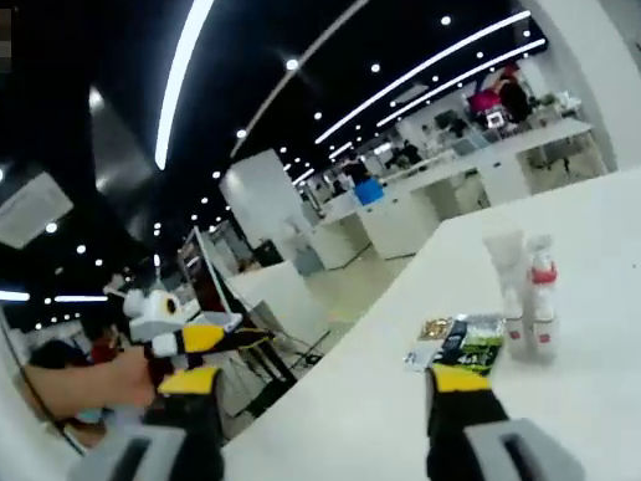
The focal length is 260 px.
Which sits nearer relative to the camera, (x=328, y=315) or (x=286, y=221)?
(x=328, y=315)

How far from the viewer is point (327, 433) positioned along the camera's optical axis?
1.138 feet

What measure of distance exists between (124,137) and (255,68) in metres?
2.85

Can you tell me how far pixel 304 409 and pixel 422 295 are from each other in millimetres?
400

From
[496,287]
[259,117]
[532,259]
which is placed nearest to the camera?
[532,259]

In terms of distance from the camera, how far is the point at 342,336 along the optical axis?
2.06 m

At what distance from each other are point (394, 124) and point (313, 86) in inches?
99.33

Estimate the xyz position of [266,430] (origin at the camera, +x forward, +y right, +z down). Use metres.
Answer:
(0.409, -0.110, 0.376)

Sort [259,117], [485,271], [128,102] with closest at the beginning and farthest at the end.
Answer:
[485,271] → [128,102] → [259,117]

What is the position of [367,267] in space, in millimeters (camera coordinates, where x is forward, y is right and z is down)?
(3334, 605, 352)

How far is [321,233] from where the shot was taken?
12.558 ft

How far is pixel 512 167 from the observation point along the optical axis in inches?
64.27

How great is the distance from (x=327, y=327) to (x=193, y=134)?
3089 mm

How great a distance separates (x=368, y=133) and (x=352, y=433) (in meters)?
5.96

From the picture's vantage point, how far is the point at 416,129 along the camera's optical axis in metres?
5.33

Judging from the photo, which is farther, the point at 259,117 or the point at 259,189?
the point at 259,189

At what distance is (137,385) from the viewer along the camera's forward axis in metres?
0.24

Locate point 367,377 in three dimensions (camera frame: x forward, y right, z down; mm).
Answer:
(446, 89, 262)

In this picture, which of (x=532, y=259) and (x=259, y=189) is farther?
(x=259, y=189)

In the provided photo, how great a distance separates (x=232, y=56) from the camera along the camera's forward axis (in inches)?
84.28

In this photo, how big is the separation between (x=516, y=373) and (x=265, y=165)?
5.05 metres

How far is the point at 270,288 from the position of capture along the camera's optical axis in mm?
1991

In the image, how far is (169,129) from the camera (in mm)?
2202
